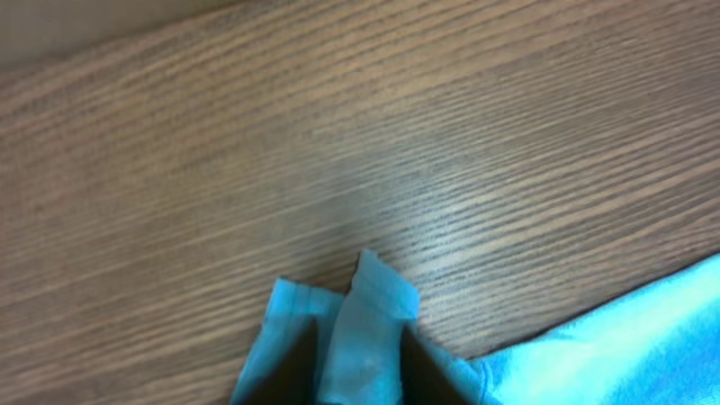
**Question:** To line the tool tip up with the fabric at pixel x=633, y=354, do you move up or down in the image?
**Answer:** That's a move down.

**Question:** What forward distance along the tool axis separates the fingertips from the fabric at pixel x=633, y=354? I need it in metres.
**Answer:** 0.033m more.

**Question:** Is the tool tip left of the fabric at pixel x=633, y=354? Reply YES or NO.
**Answer:** YES

